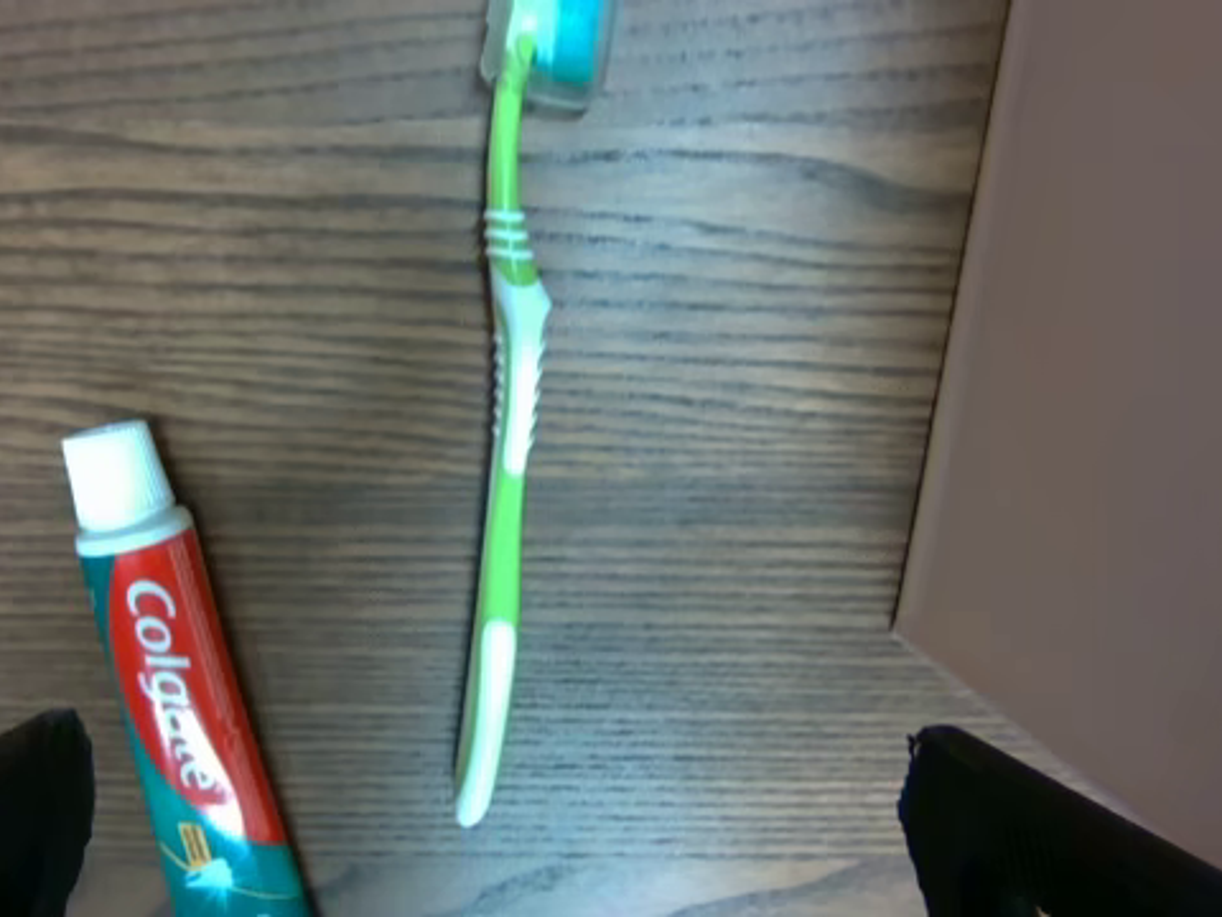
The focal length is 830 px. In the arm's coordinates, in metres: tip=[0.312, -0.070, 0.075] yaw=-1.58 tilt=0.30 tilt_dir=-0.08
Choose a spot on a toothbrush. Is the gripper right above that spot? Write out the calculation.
Toothbrush: at (533, 67)
Going straight down, the gripper lands at: (490, 564)
Gap right in the image ≈ 0.007 m
Gap up in the image ≈ 0.097 m
Image right, in the arm's axes = (cos(yaw), sin(yaw)) = (cos(-1.58), sin(-1.58)) = (-0.009, -1.000)
Image up, in the arm's axes = (-sin(yaw), cos(yaw)) = (1.000, -0.009)
Move = gap right × image right + gap up × image up = 0.007 × (-0.009, -1.000) + 0.097 × (1.000, -0.009) = (0.097, -0.008) m
Target = tip + move = (0.312, -0.070) + (0.097, -0.008) = (0.409, -0.078) m
Distance to move = √(0.097² + (-0.008)²) = 0.097 m
Lined up (within 0.02 m)? 0.097 ≥ 0.02, so no
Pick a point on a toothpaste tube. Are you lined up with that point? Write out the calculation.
Toothpaste tube: at (210, 801)
Going straight down, the gripper lands at: (490, 564)
Gap right in the image ≈ -0.058 m
Gap up in the image ≈ -0.048 m
Image right, in the arm's axes = (cos(yaw), sin(yaw)) = (cos(-1.58), sin(-1.58)) = (-0.009, -1.000)
Image up, in the arm's axes = (-sin(yaw), cos(yaw)) = (1.000, -0.009)
Move = gap right × image right + gap up × image up = -0.058 × (-0.009, -1.000) + (-0.048) × (1.000, -0.009) = (-0.047, 0.058) m
Target = tip + move = (0.312, -0.070) + (-0.047, 0.058) = (0.265, -0.012) m
Distance to move = √((-0.047)² + 0.058²) = 0.075 m
Lined up (within 0.02 m)? 0.075 ≥ 0.02, so no
